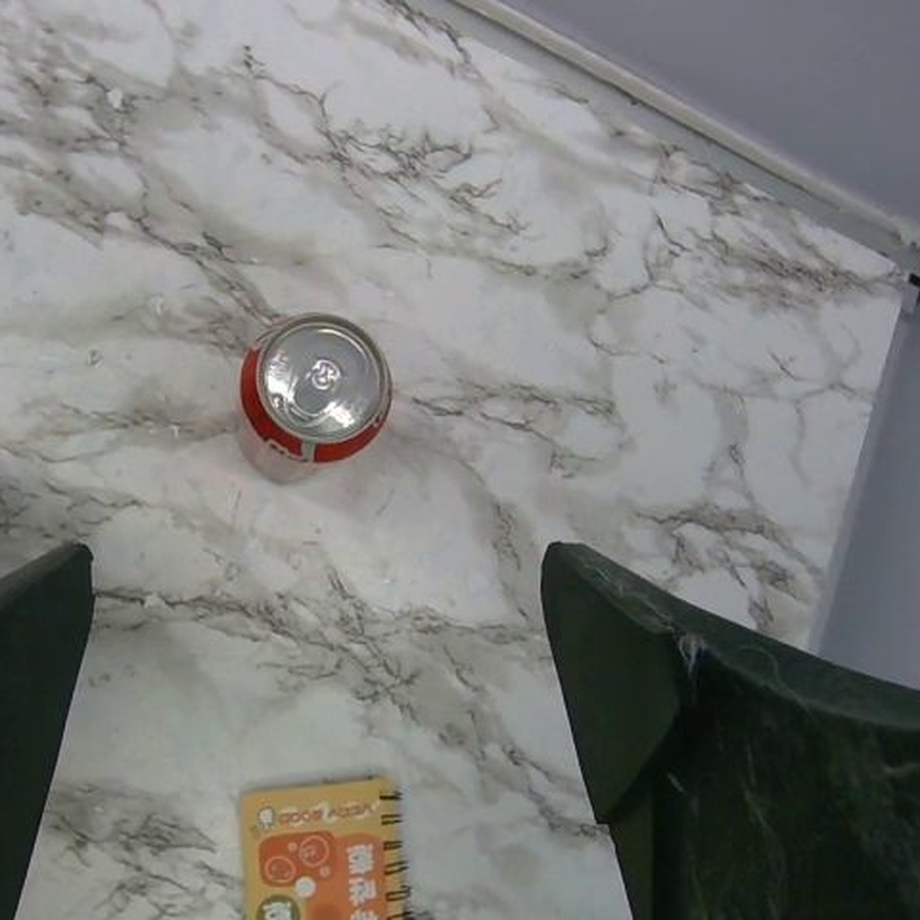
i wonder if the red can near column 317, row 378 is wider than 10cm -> nope
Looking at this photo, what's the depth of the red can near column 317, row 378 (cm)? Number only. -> 30.7
